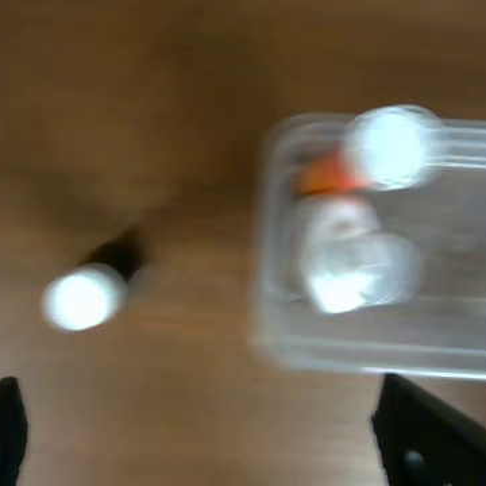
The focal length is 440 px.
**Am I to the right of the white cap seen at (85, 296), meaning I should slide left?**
yep

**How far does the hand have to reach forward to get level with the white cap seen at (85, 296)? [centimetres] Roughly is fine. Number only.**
11

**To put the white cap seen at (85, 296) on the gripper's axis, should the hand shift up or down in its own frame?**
down

